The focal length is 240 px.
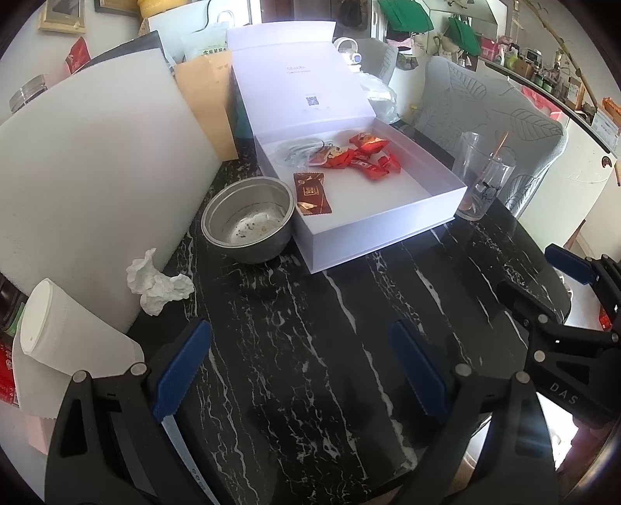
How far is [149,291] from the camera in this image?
20.6 centimetres

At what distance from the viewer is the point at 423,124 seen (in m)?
0.549

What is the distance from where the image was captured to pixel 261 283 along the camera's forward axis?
0.243m

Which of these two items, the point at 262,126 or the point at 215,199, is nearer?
the point at 215,199

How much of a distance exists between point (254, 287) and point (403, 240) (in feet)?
0.594

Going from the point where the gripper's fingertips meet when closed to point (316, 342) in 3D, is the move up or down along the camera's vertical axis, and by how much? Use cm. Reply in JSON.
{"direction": "down", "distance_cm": 4.9}

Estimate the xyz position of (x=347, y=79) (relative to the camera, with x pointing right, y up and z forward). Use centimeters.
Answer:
(8.5, 32.3, 36.3)

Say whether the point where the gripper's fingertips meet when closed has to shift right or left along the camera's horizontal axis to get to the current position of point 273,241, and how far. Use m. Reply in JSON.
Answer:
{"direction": "left", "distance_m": 0.026}

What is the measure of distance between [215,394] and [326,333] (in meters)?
0.117

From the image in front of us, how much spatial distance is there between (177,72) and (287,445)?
0.471m

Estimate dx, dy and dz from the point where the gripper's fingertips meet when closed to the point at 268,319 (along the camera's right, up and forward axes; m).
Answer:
(-0.032, -0.031, 0.087)

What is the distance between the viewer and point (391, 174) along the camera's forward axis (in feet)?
1.137

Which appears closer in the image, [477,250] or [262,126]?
[477,250]

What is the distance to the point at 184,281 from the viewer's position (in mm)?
224

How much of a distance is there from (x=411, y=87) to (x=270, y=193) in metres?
2.412

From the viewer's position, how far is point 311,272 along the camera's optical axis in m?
0.246

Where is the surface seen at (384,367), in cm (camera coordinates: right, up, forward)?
(7.2, -10.4, 18.4)

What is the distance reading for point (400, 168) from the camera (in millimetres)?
349

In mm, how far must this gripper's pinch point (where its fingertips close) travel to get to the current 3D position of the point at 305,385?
94

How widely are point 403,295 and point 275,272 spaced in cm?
13.6

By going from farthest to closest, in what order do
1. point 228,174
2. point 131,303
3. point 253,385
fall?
point 228,174 → point 131,303 → point 253,385

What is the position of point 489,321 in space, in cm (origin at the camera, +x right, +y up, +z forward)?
(20.9, -8.0, 19.7)

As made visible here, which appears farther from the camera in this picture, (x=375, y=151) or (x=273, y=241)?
(x=375, y=151)

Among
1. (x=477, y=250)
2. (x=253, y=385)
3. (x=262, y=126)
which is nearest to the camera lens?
(x=253, y=385)

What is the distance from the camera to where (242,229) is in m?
0.285

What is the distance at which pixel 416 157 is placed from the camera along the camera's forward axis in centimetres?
31.8

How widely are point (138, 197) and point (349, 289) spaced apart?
9.70 inches
